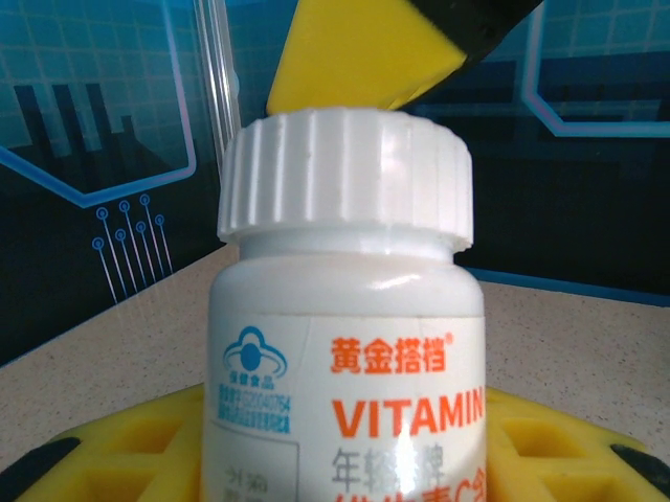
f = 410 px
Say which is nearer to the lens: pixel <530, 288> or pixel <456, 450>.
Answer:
Pixel <456, 450>
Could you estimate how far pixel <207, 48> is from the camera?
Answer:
687 millimetres
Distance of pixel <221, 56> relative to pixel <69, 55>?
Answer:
249 millimetres
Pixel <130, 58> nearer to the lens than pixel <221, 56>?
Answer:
Yes
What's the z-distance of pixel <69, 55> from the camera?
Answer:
511 millimetres
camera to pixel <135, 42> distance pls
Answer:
588 millimetres
